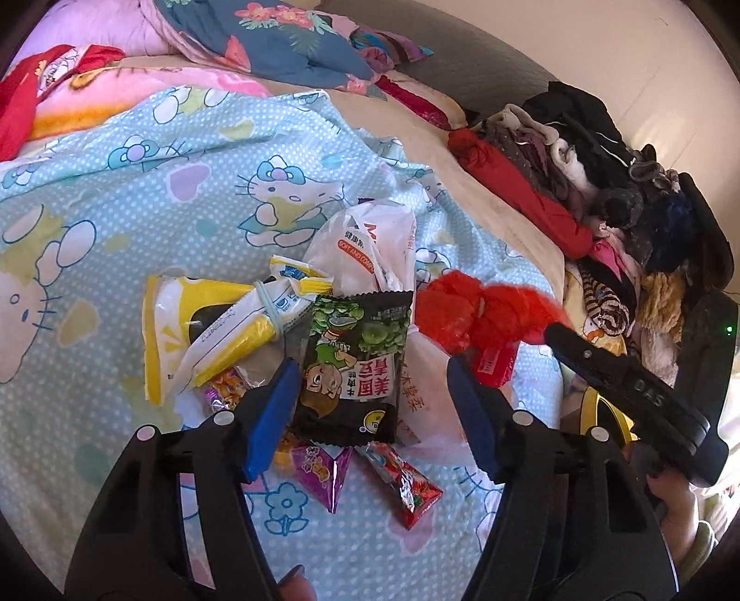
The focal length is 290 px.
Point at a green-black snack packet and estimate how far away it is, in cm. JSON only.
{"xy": [348, 401], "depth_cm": 11.6}
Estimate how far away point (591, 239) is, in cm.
71.0
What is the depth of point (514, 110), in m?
0.721
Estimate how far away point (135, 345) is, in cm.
10.8
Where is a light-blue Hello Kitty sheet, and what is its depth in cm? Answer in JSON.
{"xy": [235, 182], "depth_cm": 21.0}
